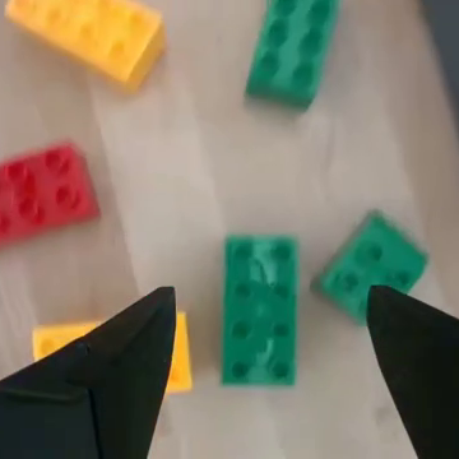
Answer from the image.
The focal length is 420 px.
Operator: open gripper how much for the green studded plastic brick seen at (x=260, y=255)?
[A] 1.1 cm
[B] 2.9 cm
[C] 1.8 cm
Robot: [B] 2.9 cm
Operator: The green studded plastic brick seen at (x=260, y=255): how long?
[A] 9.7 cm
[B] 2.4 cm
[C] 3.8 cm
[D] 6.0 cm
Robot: [D] 6.0 cm
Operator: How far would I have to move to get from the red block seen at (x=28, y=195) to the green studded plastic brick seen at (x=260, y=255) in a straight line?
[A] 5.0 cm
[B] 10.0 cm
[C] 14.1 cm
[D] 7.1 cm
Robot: [B] 10.0 cm
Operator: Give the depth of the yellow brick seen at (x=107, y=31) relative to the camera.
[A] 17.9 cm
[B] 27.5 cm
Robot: [A] 17.9 cm
